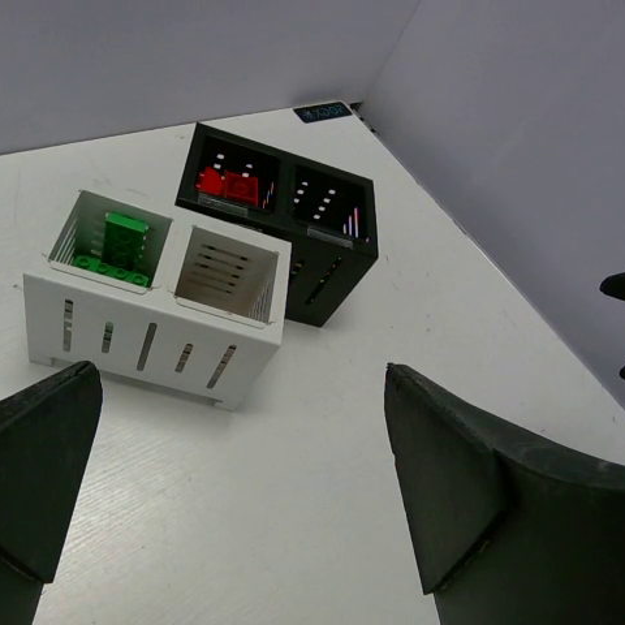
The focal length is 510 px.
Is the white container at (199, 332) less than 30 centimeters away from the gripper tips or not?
yes
